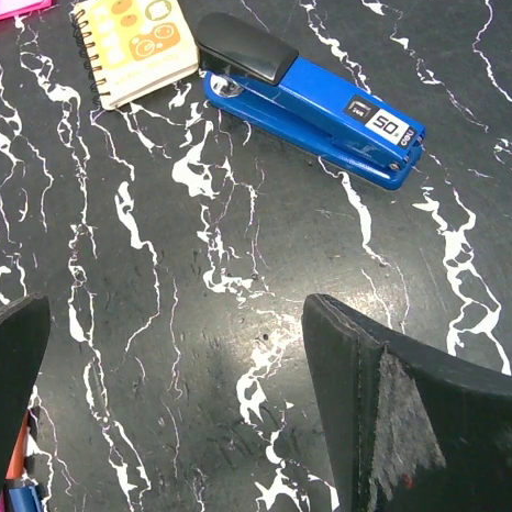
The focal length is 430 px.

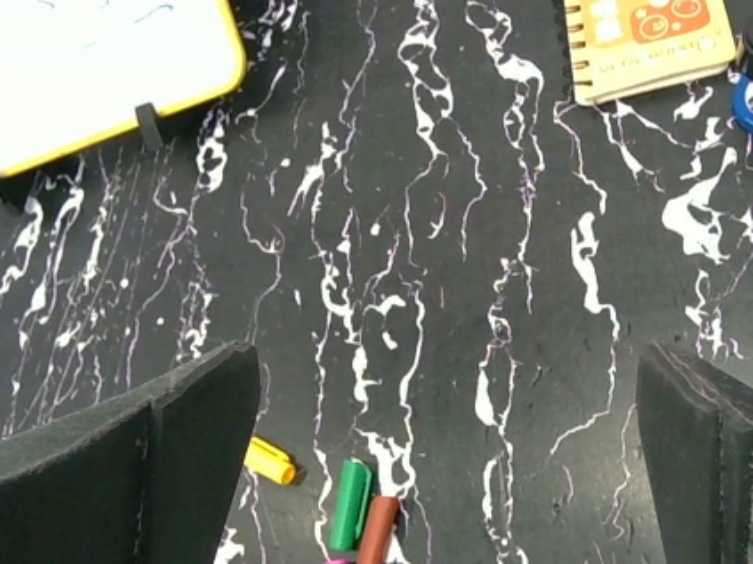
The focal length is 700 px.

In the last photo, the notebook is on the right.
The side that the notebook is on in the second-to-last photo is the left.
